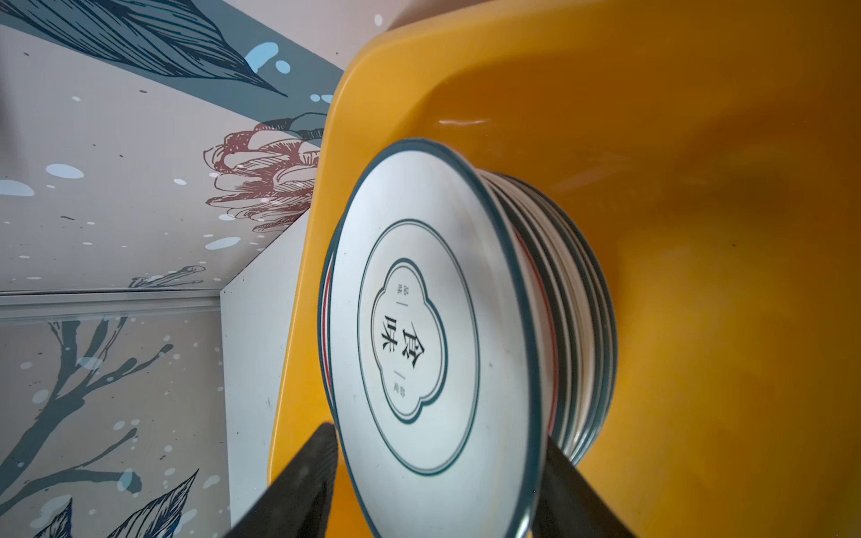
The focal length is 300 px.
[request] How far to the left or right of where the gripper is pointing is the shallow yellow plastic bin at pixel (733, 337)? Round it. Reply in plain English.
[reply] The arm's lateral step to align the jaws with the shallow yellow plastic bin at pixel (733, 337) is 12 centimetres right.
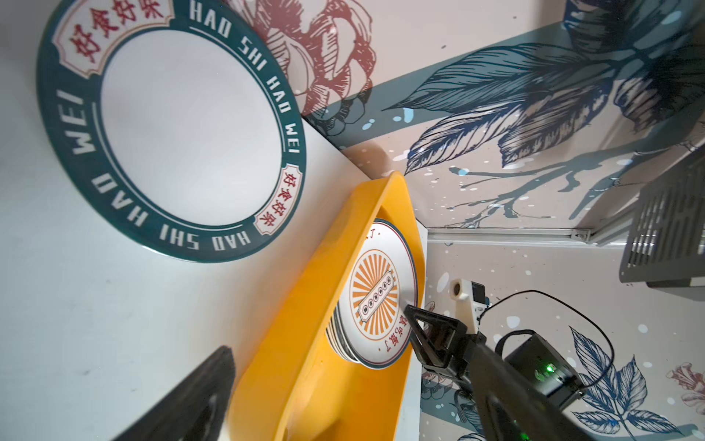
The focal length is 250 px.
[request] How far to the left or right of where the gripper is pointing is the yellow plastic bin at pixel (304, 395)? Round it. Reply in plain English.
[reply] The arm's lateral step to align the jaws with the yellow plastic bin at pixel (304, 395) is 5 centimetres left.
